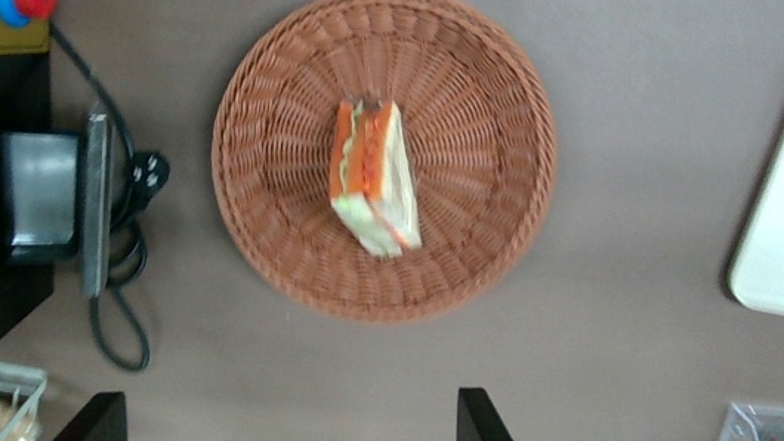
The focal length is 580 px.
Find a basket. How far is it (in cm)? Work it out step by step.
Position in the image: (490, 96)
Opposite edges: (212, 154), (555, 154)
Size in the image = 555 - 212 = 343 px
Actual size ≈ 29.6 cm
Distance from the camera = focal length · actual size / size in the image = 580 · 29.6 / 343 = 50.1 cm
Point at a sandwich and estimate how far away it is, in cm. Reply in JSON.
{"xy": [374, 176], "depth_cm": 41.5}
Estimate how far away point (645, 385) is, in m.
0.61
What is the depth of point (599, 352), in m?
0.60
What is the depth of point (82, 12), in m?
0.50
